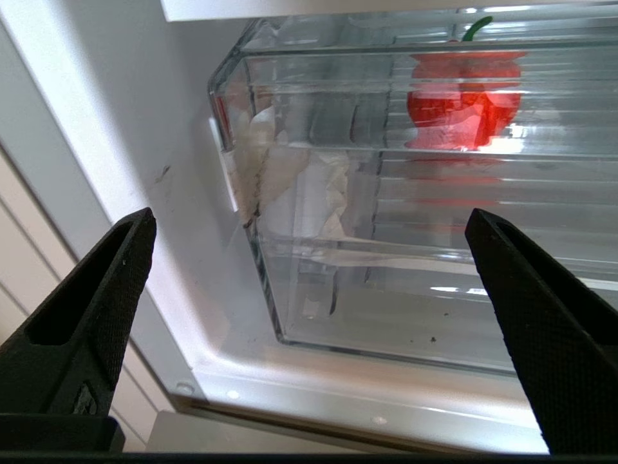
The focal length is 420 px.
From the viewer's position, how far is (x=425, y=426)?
24.5 centimetres

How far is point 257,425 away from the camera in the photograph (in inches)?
9.68

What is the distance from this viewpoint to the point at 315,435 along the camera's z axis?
0.240m

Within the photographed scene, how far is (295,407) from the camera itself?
0.810 ft

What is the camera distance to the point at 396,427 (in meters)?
0.242

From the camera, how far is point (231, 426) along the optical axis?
0.246m

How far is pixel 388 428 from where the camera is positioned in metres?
0.241
